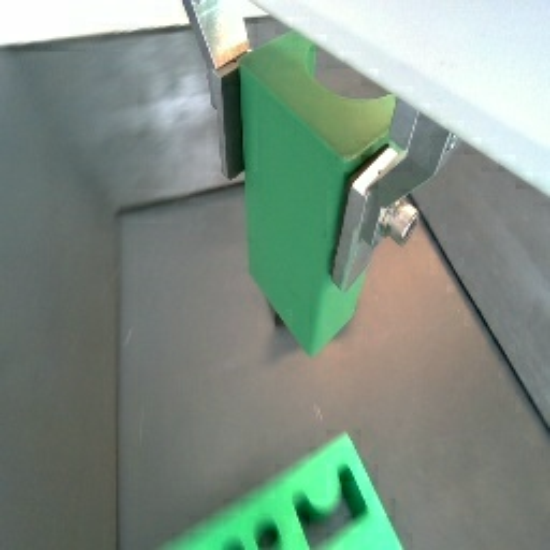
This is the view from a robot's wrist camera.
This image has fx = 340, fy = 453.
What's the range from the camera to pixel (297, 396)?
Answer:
Maybe 41.4 cm.
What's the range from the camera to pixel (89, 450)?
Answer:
Maybe 34.3 cm.
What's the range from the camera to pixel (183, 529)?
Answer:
Maybe 34.0 cm.
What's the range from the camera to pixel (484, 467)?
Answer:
Maybe 38.1 cm.
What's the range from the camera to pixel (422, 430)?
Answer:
Maybe 39.9 cm.
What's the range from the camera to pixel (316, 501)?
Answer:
Maybe 31.2 cm.
